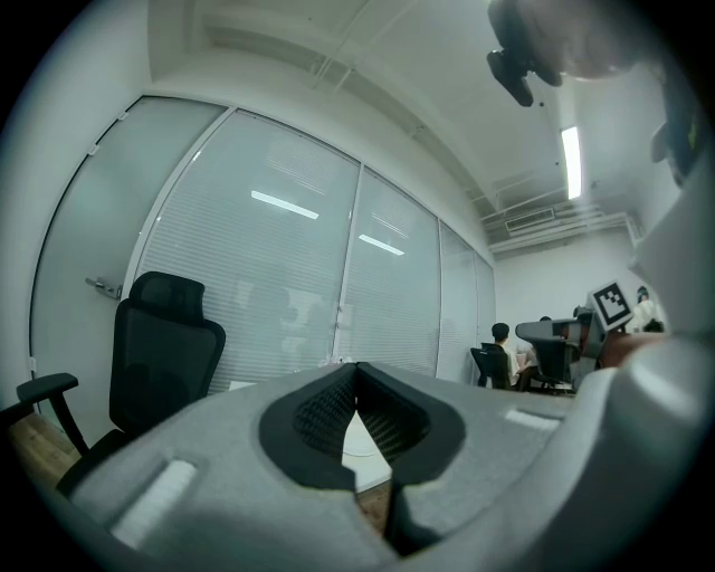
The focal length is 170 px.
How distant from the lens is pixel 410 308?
1.319 meters

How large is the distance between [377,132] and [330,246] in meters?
1.538

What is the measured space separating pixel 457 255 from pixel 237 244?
2.256 m

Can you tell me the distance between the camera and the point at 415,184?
1655 mm

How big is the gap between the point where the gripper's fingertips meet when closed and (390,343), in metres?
1.137

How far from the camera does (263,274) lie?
2.532 ft

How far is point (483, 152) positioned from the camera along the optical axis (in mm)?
1713

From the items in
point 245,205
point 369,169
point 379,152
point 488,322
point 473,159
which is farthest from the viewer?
point 488,322

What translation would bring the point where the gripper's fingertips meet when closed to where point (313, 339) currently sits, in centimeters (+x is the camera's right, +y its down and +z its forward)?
(-25.3, 24.8, 76.3)

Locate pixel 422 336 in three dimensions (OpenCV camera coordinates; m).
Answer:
(0.555, 0.461, 1.371)

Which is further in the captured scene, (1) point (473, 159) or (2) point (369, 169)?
(1) point (473, 159)

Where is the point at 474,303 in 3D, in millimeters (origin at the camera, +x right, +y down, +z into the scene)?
(1644, 281, 2120)

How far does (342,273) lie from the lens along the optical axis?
1022mm

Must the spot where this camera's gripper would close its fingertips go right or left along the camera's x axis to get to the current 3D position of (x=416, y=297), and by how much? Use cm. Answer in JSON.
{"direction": "right", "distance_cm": 47.6}

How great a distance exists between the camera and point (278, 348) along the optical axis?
76.7 centimetres

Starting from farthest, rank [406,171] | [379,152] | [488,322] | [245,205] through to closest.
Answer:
[488,322], [406,171], [379,152], [245,205]

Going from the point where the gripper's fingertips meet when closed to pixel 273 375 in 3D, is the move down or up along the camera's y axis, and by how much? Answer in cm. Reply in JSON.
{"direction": "down", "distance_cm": 40.9}

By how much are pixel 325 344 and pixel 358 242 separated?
2.219 ft

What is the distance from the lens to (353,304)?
40.63 inches

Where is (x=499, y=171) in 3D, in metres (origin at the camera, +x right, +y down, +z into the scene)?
(2.245, -1.787, 1.908)

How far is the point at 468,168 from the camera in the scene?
1983mm

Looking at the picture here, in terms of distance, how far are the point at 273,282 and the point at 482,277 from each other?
9.843 ft

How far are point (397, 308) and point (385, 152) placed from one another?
156.4 cm

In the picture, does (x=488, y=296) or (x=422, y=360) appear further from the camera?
(x=488, y=296)

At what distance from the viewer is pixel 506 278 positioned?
2.843m

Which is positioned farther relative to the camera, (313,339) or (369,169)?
(369,169)

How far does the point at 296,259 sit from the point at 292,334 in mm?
397
